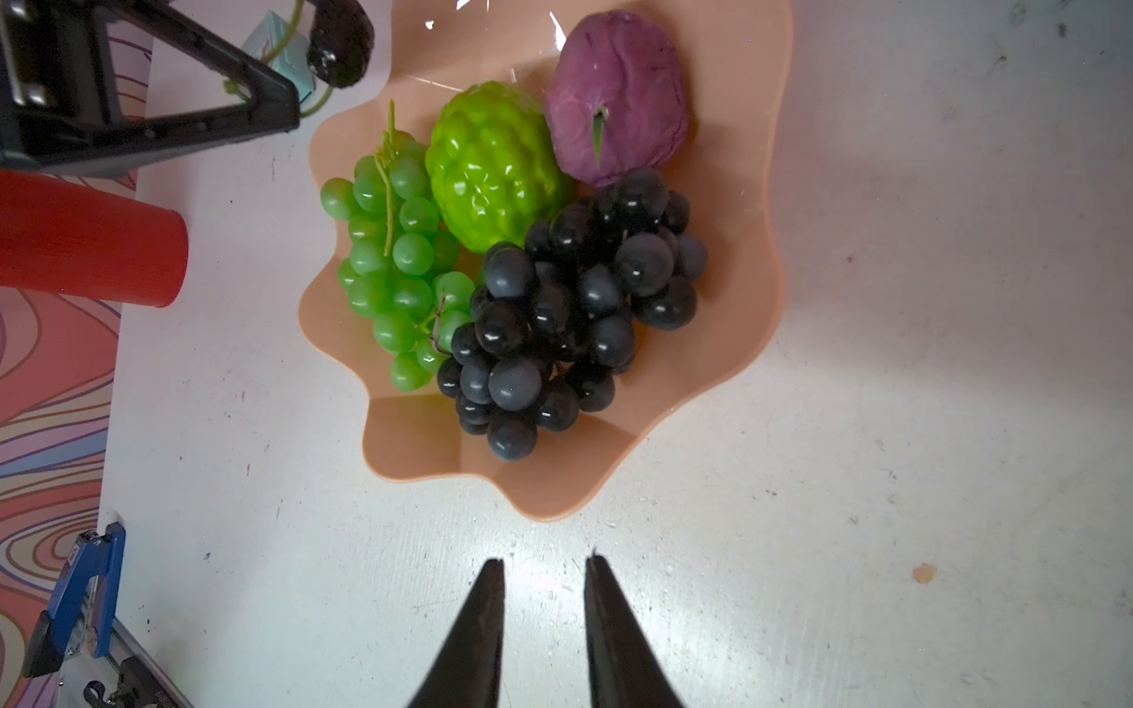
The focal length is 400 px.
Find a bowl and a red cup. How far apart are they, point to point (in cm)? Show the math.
Bowl: at (466, 42), depth ≈ 20.8 cm
Red cup: at (88, 242), depth ≈ 37.2 cm
Difference across the image ≈ 39.2 cm
Depth difference = 37.2 - 20.8 = 16.4 cm
Straight-line distance = √(difference across the image² + depth difference²) = √(39.2² + 16.4²) = 42.5 cm
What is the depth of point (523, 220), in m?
0.18
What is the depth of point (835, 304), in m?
0.17
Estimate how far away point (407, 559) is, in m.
0.27
